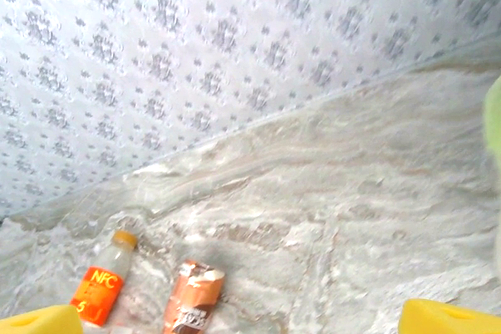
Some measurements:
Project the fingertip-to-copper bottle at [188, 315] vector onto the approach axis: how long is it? 224 mm.
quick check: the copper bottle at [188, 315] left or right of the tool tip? Left.
